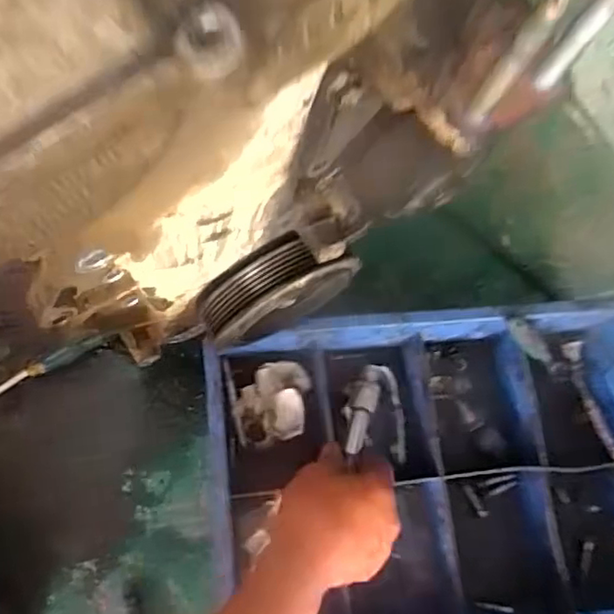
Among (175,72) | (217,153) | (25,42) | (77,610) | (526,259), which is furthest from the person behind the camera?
(526,259)

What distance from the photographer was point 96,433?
63.2 cm

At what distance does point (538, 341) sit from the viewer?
65.1cm

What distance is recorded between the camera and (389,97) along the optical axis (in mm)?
261

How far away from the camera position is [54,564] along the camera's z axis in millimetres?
592

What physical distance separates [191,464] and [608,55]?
74.0 cm

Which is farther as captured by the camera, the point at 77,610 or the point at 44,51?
the point at 77,610

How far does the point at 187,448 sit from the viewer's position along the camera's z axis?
0.632 m

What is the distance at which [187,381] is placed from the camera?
2.111 feet

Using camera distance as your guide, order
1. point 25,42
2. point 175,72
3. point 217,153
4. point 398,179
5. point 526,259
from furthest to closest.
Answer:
point 526,259, point 398,179, point 217,153, point 175,72, point 25,42

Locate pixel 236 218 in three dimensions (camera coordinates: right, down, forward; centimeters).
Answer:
(-4.4, -5.4, 37.3)

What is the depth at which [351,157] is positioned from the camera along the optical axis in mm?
368

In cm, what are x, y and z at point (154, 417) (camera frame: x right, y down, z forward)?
(-16.3, 11.8, 63.8)

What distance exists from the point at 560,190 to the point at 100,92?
0.752 meters

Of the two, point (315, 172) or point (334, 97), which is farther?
point (315, 172)

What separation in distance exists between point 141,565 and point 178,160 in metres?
0.475

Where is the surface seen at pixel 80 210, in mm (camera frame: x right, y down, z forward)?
(-70, -30, 185)

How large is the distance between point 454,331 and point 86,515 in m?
0.430

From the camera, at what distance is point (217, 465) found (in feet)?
2.056

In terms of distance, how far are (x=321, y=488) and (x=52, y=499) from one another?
1.161 feet

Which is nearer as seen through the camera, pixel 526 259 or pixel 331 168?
pixel 331 168

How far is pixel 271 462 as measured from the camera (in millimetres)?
619

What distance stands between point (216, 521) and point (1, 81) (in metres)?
0.555
